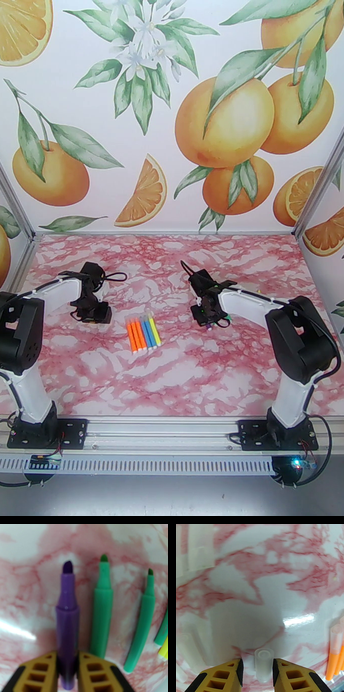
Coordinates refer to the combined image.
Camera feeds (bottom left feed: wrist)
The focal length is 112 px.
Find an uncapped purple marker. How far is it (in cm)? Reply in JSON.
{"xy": [67, 621], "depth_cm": 5.8}
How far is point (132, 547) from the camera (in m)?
0.080
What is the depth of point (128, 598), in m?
0.090
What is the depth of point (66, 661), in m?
0.068
